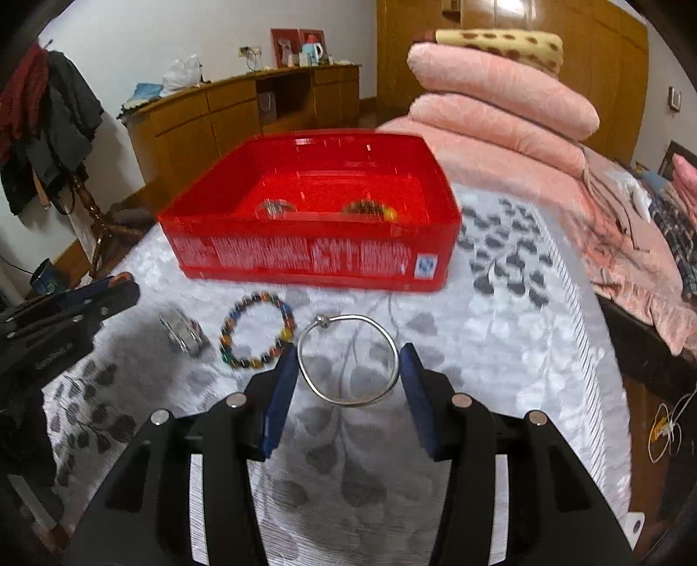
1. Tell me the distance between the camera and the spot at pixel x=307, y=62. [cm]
157.6 cm
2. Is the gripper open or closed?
The gripper is open, with a gap between its two fingers.
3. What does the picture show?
A gripper is over a cloth-covered surface with a metal ring, a beaded bracelet, a small metallic item and a red box, in a room with a bed and wooden furniture.
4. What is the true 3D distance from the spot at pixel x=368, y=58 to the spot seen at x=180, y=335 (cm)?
398.4 cm
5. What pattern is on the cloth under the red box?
It has a pattern of grey leaves on stems.
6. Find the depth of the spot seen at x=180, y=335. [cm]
16.9 cm
